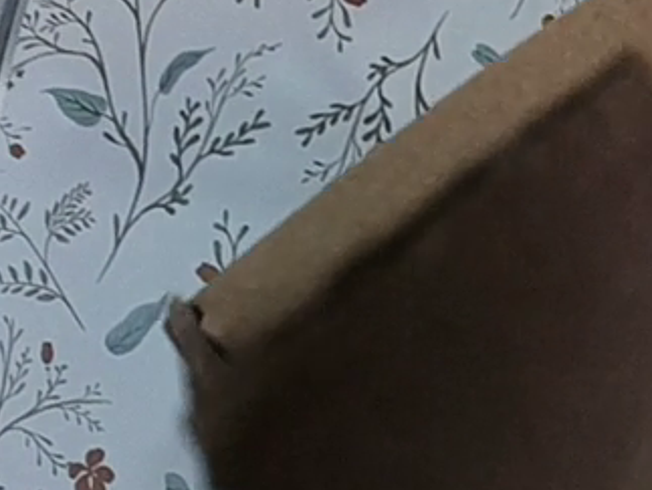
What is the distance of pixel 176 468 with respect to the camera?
0.763ft

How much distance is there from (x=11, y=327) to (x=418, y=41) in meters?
0.200

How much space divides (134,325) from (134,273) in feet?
0.065

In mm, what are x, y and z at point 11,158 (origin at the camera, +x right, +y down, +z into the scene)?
(-134, -39, 272)

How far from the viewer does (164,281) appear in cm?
25.3

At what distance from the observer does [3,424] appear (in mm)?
240

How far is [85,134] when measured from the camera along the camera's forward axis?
0.273 m

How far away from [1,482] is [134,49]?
184mm

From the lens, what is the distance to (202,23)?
0.285 m

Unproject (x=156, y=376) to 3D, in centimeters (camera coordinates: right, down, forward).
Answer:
(-6.2, 4.6, 24.3)

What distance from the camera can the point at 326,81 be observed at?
0.274m

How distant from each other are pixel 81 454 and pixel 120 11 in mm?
188

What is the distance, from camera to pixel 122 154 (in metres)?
0.269

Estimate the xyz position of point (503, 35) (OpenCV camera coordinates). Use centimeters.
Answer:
(7.3, -9.1, 27.8)

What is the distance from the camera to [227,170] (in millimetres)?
264

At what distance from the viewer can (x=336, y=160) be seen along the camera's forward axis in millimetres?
263
